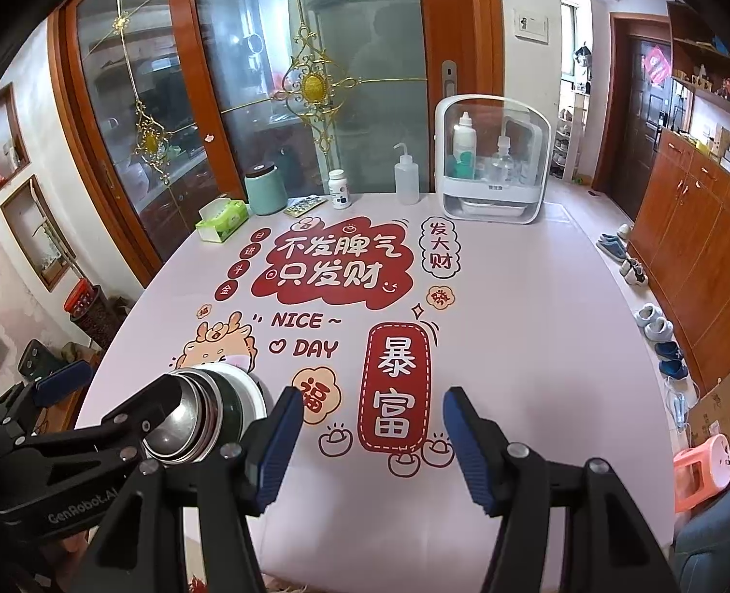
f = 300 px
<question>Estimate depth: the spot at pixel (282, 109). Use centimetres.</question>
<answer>70 cm</answer>
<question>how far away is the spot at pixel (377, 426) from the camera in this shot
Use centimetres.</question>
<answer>36 cm</answer>
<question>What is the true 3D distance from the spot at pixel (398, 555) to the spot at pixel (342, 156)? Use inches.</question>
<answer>36 in</answer>
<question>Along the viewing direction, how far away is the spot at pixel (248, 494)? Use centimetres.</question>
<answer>7 cm</answer>
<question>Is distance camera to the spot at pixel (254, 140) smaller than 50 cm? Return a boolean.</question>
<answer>false</answer>
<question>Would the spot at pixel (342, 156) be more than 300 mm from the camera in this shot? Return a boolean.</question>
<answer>true</answer>
